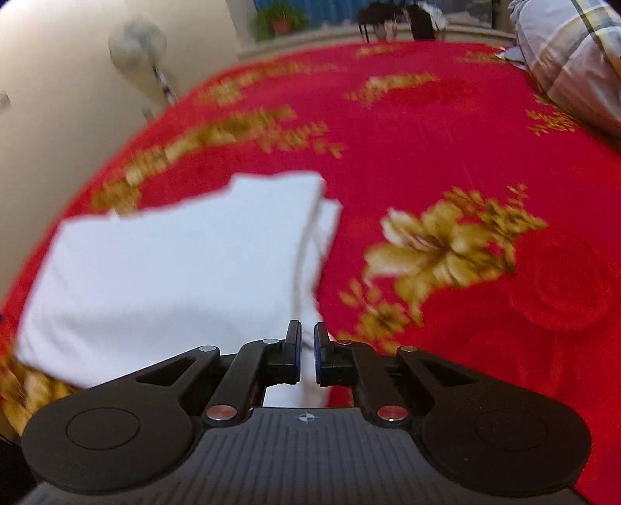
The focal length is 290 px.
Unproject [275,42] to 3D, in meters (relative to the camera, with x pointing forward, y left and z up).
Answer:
(1.581, 0.222, 1.493)

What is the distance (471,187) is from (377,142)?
16.5 centimetres

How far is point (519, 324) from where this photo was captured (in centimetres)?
18.5

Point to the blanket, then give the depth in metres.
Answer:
(484, 155), 0.342 metres

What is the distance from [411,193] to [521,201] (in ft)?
0.458

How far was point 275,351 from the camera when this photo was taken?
0.099 metres

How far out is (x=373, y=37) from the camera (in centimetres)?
142.5

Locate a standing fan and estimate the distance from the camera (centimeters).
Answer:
[140, 51], 130.0 centimeters

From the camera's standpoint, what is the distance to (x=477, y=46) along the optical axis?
92.8cm

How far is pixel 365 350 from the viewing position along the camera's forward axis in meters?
0.093

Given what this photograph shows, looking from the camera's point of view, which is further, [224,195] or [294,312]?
[224,195]

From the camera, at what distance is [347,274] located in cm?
25.5

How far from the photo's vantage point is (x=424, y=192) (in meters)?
0.310

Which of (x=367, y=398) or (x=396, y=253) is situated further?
(x=396, y=253)

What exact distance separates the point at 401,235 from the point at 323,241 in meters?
0.077

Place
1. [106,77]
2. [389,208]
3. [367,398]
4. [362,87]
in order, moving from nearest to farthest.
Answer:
[367,398], [389,208], [362,87], [106,77]

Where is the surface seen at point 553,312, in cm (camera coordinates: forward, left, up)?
(18.0, -21.1, -4.5)

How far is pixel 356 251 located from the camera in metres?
0.271

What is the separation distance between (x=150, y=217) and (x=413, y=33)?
1.904 m
